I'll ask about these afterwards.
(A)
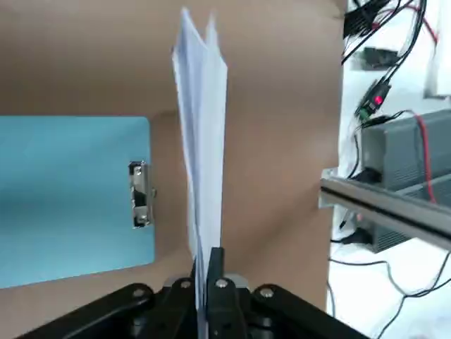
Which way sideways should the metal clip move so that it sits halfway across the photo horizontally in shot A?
right
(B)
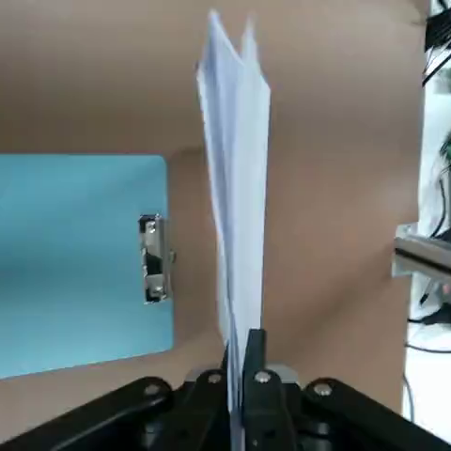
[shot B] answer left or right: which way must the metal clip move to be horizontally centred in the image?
right
